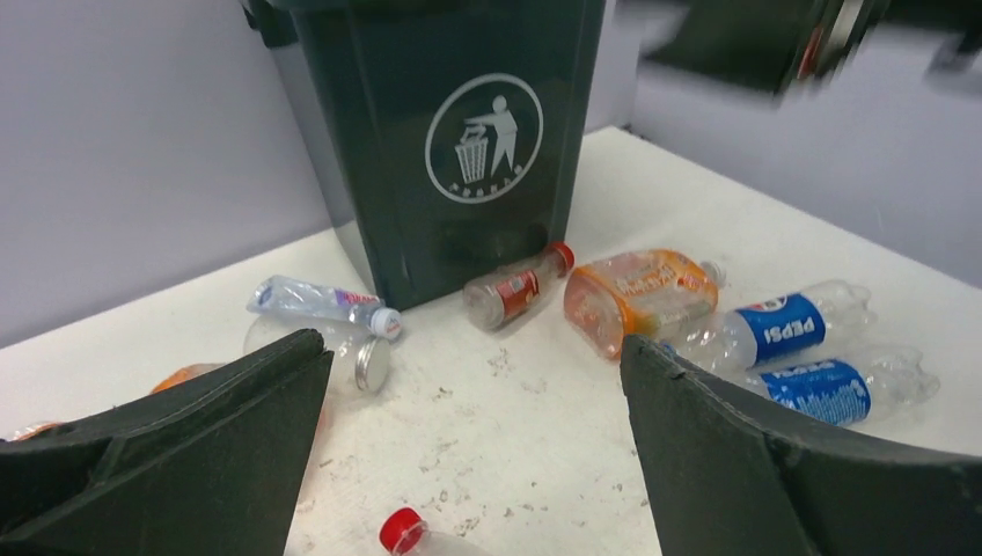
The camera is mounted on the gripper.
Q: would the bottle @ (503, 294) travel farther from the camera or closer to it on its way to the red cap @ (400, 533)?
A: closer
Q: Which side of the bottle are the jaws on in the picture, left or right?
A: left
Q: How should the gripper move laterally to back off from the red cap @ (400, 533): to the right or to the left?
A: right
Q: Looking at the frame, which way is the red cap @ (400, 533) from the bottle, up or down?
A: down
